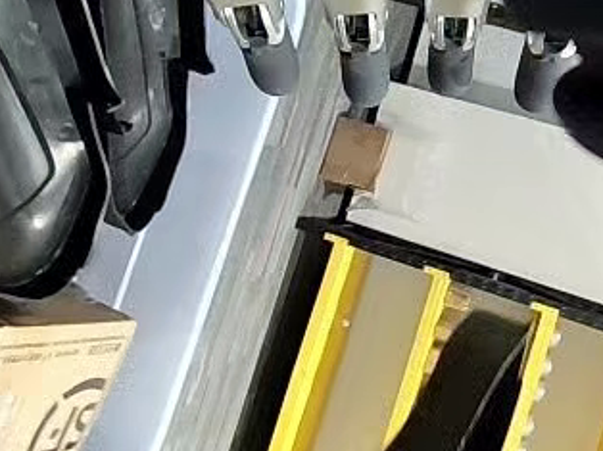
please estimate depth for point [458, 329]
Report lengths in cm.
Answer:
Around 12.8 cm
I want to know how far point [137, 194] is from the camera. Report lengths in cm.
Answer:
Around 55.1 cm
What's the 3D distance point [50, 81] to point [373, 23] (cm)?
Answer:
Around 30.3 cm
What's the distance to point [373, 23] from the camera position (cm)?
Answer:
Around 16.7 cm
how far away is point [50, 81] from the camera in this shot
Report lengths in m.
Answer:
Around 0.411 m
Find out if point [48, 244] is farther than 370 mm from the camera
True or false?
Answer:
True
